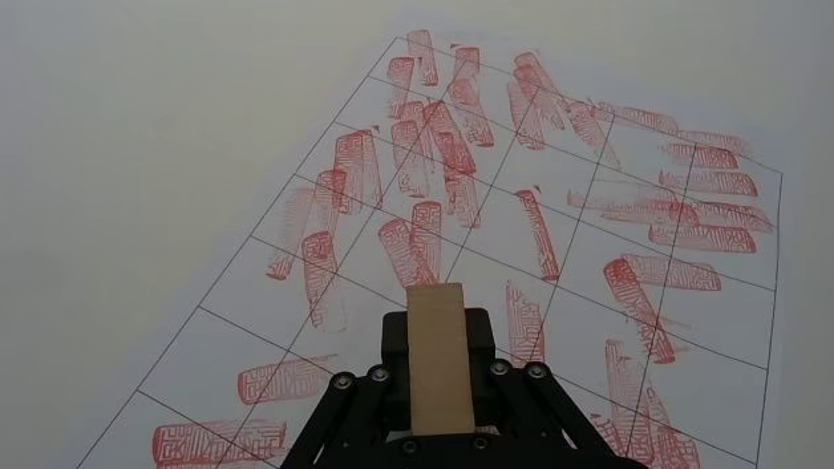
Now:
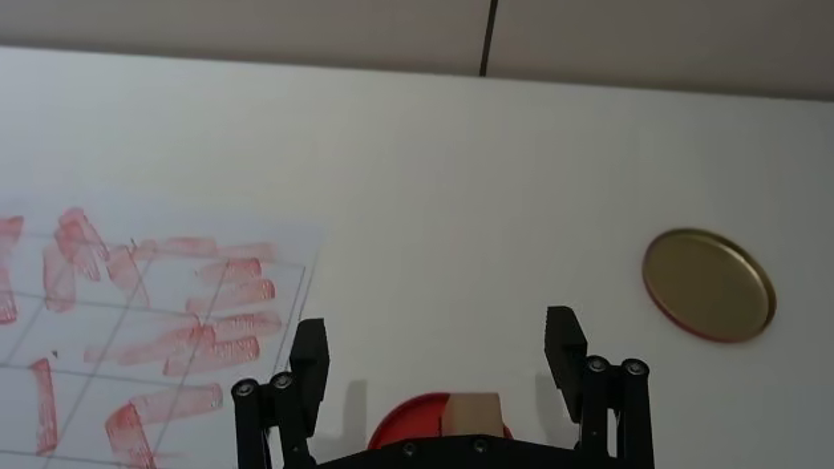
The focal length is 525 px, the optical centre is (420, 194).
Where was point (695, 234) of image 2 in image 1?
out of view
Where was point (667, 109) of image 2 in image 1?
out of view
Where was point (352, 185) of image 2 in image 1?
[818, 99]
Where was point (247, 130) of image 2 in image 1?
[687, 15]
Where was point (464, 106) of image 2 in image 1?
out of view
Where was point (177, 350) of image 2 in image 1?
[659, 219]
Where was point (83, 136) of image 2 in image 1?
out of view
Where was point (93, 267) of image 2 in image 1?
[557, 115]
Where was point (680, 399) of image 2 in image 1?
out of view
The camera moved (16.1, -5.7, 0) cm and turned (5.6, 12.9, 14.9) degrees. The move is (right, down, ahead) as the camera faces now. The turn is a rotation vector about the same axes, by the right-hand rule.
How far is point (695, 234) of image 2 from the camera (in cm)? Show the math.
Same point in image 1: out of view, so can't triangulate
Depth ≈ 29.3 cm
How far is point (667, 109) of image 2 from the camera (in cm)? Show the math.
Same point in image 1: out of view, so can't triangulate
Depth ≈ 36.6 cm
